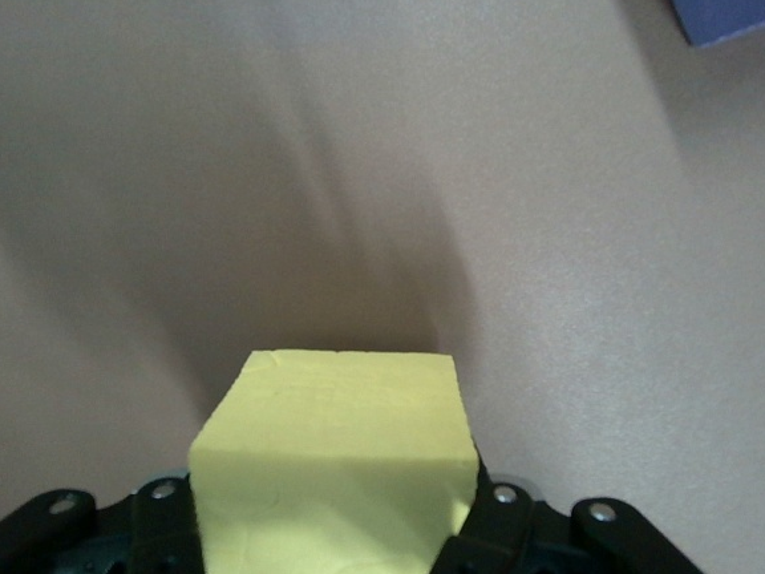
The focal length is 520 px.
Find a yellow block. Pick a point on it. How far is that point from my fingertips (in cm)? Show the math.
Where the fingertips would meet: at (349, 460), depth ≈ 16.4 cm
Yellow block: at (334, 460), depth ≈ 11.1 cm
Ahead = object depth − fingertip depth = 11.1 − 16.4 = -5.3 cm
Right of the fingertips ≈ 0.0 cm
Down from the fingertips ≈ -2.0 cm
Total distance = √(ahead² + right² + down²) = √((-5.3)² + 0.0² + (-2.0)²) = 5.7 cm
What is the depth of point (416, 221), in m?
0.163
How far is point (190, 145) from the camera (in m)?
0.162
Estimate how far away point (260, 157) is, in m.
0.162
